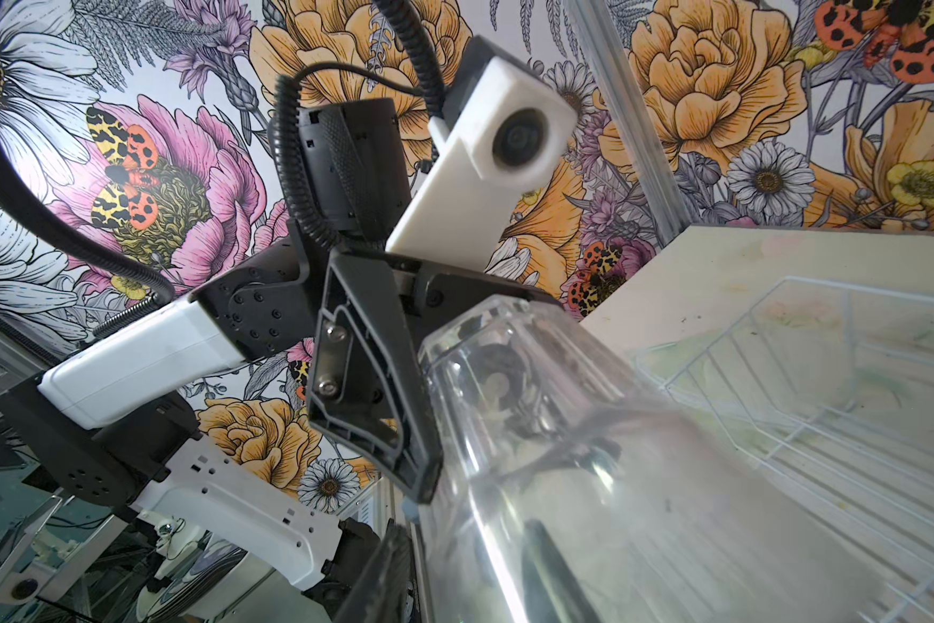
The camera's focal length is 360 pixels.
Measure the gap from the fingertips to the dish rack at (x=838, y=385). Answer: 44.6 centimetres
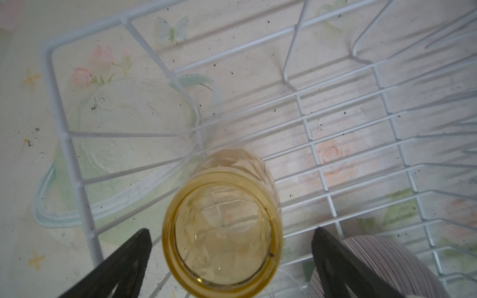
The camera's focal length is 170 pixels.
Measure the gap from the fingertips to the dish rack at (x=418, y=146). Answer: 23.2 centimetres
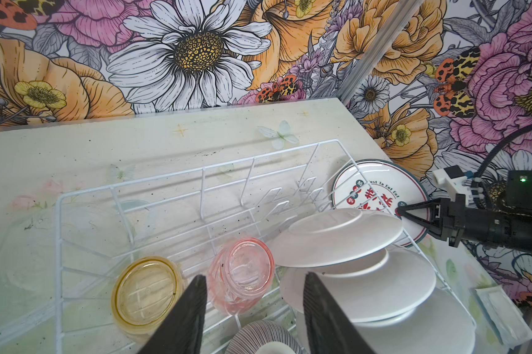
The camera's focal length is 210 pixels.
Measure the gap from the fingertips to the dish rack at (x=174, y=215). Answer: 30.2 centimetres
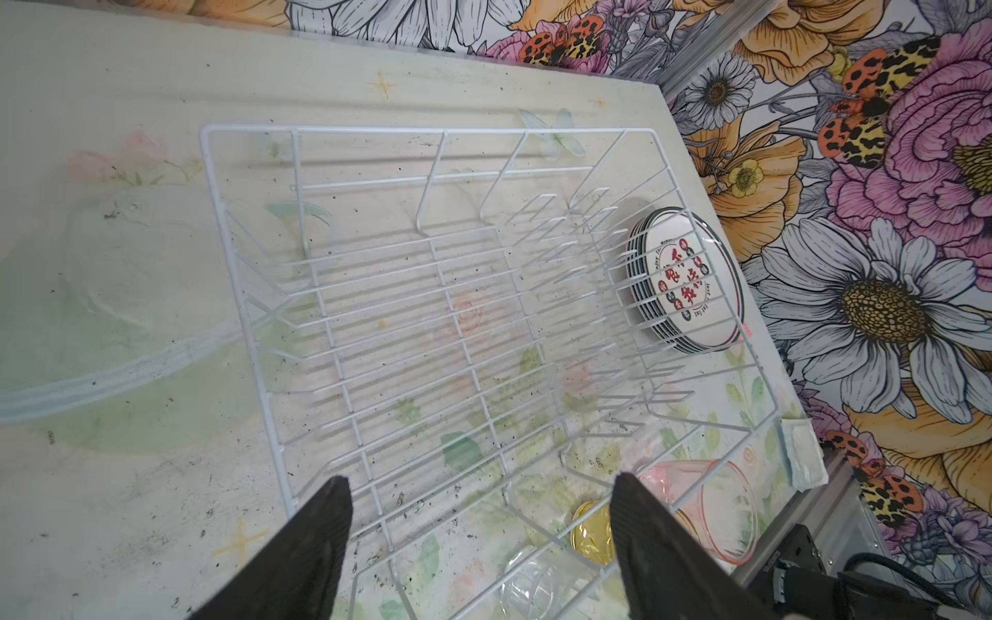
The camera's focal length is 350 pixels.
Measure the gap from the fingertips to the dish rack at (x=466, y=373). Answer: 25.8 centimetres
